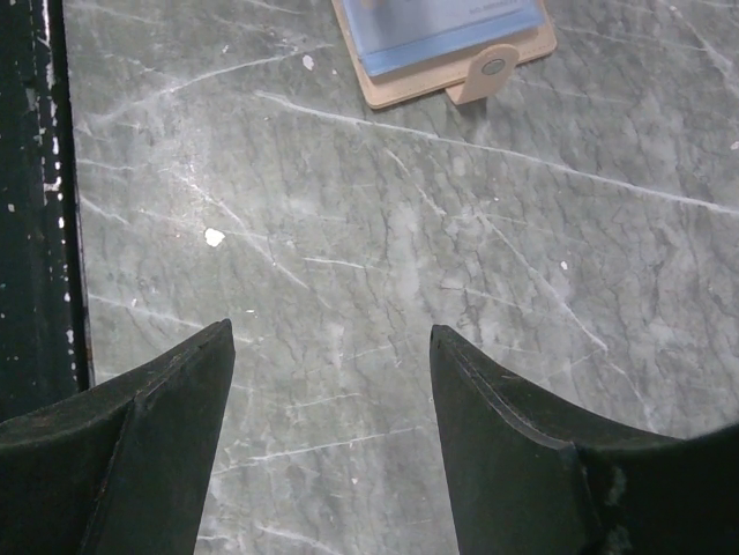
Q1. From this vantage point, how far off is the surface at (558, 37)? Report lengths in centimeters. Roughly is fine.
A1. Approx. 27 centimeters

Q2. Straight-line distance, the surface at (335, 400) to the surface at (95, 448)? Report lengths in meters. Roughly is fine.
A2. Approx. 0.19 meters

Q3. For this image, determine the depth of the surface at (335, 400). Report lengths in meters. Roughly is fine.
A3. Approx. 0.26 meters

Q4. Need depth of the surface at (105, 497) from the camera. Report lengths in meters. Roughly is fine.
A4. Approx. 0.07 meters

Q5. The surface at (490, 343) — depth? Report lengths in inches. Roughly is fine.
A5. Approx. 10 inches

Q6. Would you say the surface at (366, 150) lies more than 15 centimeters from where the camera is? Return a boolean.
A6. True

